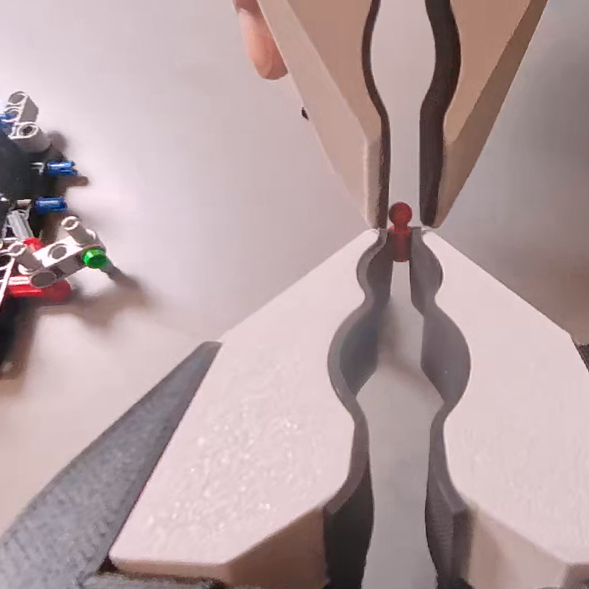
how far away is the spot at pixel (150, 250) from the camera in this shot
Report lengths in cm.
Estimated at 21 centimeters.
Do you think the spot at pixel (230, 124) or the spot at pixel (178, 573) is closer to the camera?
The spot at pixel (178, 573), I think.
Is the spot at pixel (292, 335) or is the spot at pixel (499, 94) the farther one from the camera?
The spot at pixel (499, 94) sits farther back.
